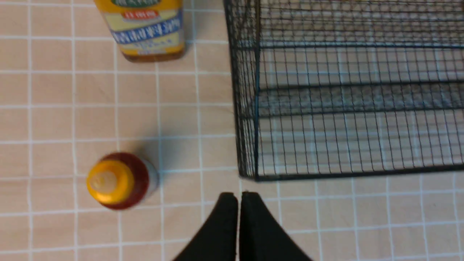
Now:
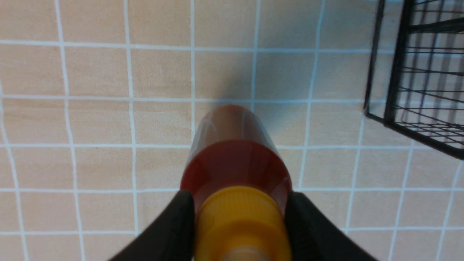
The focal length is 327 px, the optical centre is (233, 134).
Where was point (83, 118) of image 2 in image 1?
[40, 192]
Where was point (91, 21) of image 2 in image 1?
[51, 128]
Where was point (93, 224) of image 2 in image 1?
out of view
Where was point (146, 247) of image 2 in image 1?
on the gripper
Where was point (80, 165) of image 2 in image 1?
[34, 227]
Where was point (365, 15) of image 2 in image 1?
[228, 113]
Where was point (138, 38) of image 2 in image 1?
[82, 136]
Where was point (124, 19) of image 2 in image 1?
[73, 125]
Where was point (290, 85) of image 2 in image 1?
[186, 159]
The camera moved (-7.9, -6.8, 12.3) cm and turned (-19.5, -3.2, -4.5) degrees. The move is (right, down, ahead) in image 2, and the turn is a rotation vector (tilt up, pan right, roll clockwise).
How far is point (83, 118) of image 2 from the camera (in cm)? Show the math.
In image 1: (40, 192)
Lens distortion: small
Corrected for the turn = (40, 192) rotated by (19.5, 3.2, 4.5) degrees = (63, 65)
Parallax in y = 65 - 118 = -53 px
Pixels from centre = 65 - 134 = -69 px
Depth = (focal length * move down - pixels from centre * move ahead) / parallax = (327 * (-6.8) - (-69) * 12.3) / (-53) = (-2223.6 - (-848.7)) / (-53) = -1374.9 / (-53) = 25.9 cm
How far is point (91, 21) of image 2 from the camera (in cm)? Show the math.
In image 1: (51, 128)
Lens distortion: small
Corrected for the turn = (51, 128) rotated by (19.5, 3.2, 4.5) degrees = (68, -1)
Parallax in x = 68 - 91 = -23 px
Pixels from centre = 68 - 233 = -165 px
Depth = (focal length * move right - pixels from centre * move ahead) / parallax = (327 * (-7.9) - (-165) * 12.3) / (-23) = (-2583.3 - (-2029.5)) / (-23) = -553.8 / (-23) = 24.1 cm
